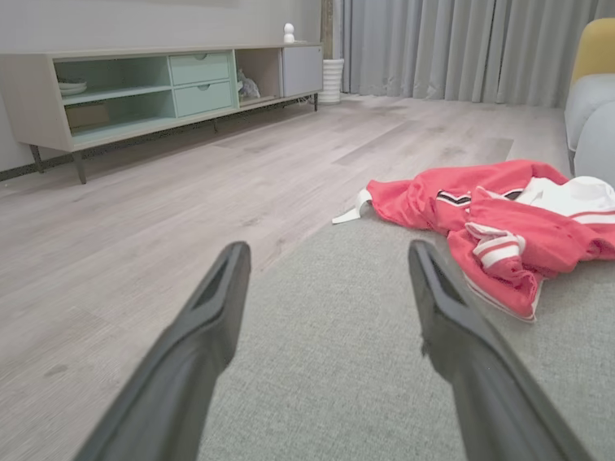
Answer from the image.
Input: Could you estimate how far the low TV cabinet at (149, 89) is from the camera? Round it. Write numbers in words.
Output: Six feet.
Input: Is pixel (543, 57) more than 7.7 feet from where the picture was taken? True or false?
Output: True.
Input: Let me know the depth of pixel (133, 36). Round it. Write numbers in words.
Output: Seven feet.
Input: closest to cam between pixel (322, 265) and pixel (211, 12)?
Output: Pixel (322, 265).
Input: What depth does the camera see pixel (74, 206) at? Round it. Write numbers in words.
Output: Five feet.
Input: Tell me whether pixel (566, 22) is closer to the camera than pixel (32, 201). True or false?
Output: False.
Input: Please estimate how far the low TV cabinet at (149, 89) lies from pixel (543, 57). Round it. Write numbers in words.
Output: Ten feet.
Input: Can you estimate how far pixel (322, 265) is from pixel (32, 201)? Round it. Write numbers in words.
Output: Five feet.
